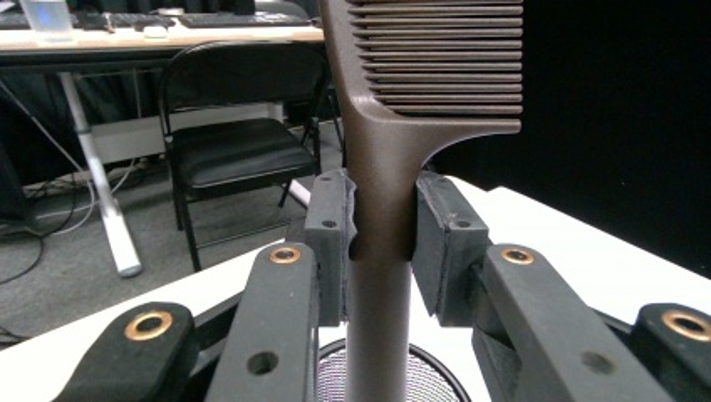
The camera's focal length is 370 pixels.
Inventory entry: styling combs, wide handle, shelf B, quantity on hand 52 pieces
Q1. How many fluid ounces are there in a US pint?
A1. There are 16 US fluid ounces in a US pint.

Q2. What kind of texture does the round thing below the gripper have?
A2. A fine mesh of small holes

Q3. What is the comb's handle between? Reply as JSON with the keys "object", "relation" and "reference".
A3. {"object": "comb handle", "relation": "between", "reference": "gripper jaws"}

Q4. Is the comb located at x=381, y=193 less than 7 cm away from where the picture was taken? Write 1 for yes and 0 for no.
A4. 0

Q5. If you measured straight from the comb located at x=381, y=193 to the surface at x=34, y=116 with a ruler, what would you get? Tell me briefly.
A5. Looks like 174 cm.

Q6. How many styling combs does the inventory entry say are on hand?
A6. The entry lists 52 pieces on hand.

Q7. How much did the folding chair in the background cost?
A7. The photo can't tell me what the chair cost.

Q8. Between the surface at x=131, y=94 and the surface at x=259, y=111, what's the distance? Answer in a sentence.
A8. I'd say 56 cm.

